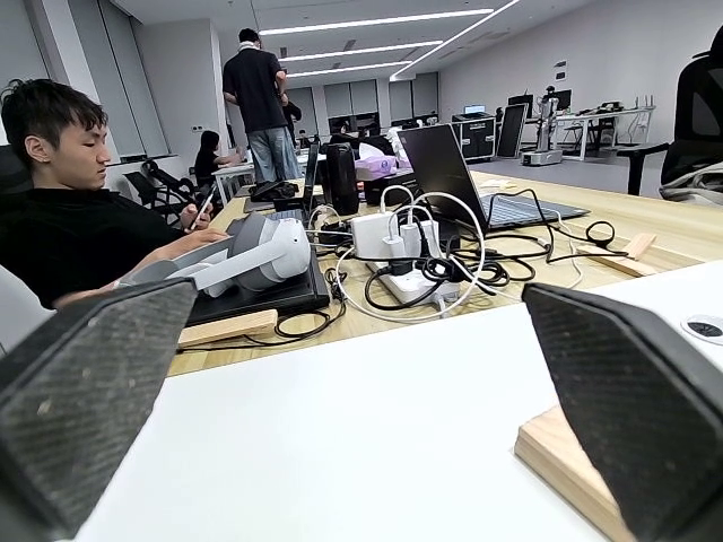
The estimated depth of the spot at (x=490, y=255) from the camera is 59.6 cm.
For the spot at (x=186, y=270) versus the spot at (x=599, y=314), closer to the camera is the spot at (x=599, y=314).
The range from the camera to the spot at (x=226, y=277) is 45.9 cm.
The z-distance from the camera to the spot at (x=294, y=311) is 48.6 cm.
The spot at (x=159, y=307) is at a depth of 7.6 cm.
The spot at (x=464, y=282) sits 51.4 cm from the camera.
